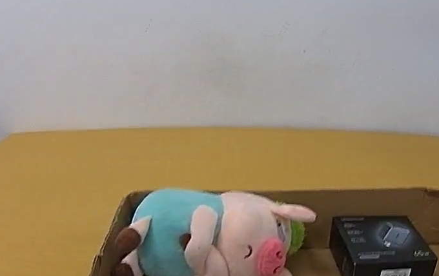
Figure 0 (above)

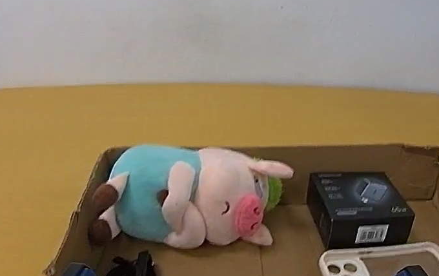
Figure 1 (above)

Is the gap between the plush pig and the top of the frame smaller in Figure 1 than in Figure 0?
yes
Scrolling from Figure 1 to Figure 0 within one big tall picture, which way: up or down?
up
